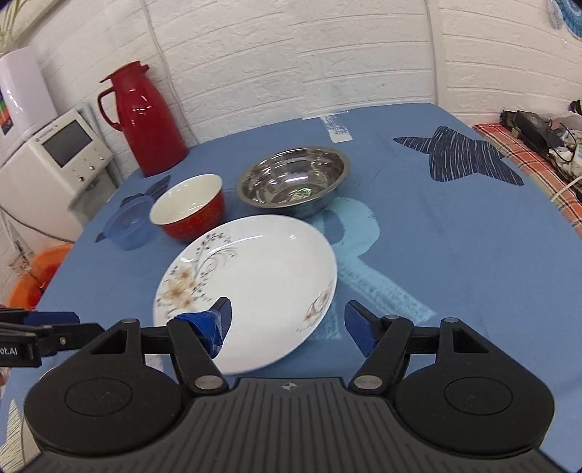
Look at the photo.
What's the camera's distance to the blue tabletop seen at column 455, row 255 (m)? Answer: 0.236 m
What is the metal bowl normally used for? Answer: It is normally used for holding, mixing or serving food.
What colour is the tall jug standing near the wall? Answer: The tall jug is dark red.
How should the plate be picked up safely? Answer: Grip it gently but firmly by the rim and keep it level, as it could break if dropped.
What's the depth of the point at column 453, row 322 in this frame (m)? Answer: 0.084 m
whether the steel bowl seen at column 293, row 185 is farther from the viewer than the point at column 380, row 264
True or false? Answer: true
